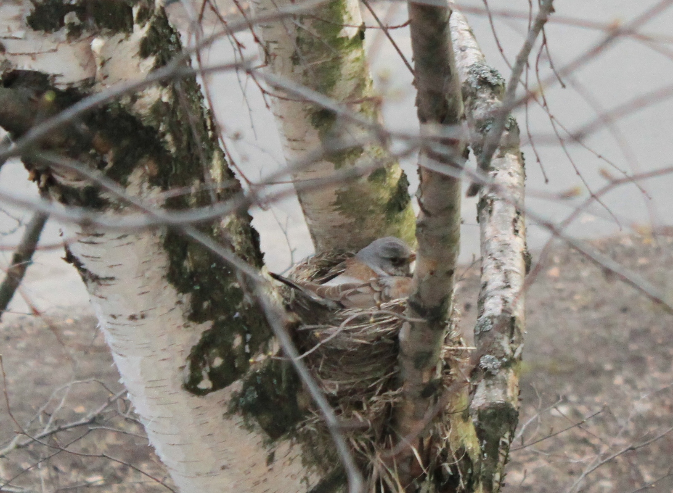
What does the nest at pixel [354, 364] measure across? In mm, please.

Approx. 177 millimetres.

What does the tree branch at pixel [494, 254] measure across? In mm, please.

Approx. 52 millimetres.

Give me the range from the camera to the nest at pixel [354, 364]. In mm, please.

Approx. 1142 millimetres.

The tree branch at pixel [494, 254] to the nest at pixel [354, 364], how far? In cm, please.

Approx. 22.2 centimetres.

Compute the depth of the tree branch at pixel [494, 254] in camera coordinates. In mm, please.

Approx. 1199 millimetres.

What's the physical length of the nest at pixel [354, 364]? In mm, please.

Approx. 250 millimetres.

